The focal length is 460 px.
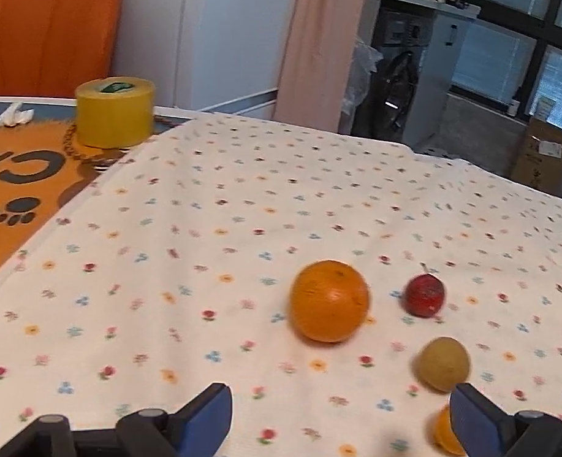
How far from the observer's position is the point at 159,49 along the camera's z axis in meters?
0.899

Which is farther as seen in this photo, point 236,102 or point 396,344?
point 236,102

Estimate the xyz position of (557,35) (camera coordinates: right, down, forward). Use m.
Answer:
(1.545, -1.191, 2.134)

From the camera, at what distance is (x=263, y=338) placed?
0.229 m

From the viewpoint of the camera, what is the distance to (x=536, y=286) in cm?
29.5

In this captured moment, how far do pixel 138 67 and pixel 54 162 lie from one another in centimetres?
64.7

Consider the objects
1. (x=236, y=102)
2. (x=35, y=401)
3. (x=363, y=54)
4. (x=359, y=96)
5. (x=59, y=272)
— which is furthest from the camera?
(x=359, y=96)

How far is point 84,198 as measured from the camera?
30.4 cm

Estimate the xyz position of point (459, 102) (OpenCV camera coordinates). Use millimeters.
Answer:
(1065, -795, 2571)

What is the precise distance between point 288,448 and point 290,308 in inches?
3.52

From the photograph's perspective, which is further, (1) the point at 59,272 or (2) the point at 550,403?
(1) the point at 59,272

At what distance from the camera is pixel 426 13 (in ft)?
5.755

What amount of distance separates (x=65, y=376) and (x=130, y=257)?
8.4cm

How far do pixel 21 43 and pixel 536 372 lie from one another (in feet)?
3.767

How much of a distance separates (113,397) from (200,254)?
117 millimetres

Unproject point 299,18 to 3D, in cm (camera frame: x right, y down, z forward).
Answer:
(3.2, -53.4, 107.3)

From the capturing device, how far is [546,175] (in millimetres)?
2134

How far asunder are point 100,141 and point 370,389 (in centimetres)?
33.0

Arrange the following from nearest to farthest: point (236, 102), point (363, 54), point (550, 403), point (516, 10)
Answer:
point (550, 403), point (236, 102), point (363, 54), point (516, 10)

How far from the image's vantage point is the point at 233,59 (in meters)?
0.979

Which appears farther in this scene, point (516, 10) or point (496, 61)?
point (496, 61)

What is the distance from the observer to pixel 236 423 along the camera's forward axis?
183 mm

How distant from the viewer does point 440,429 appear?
17.7 cm
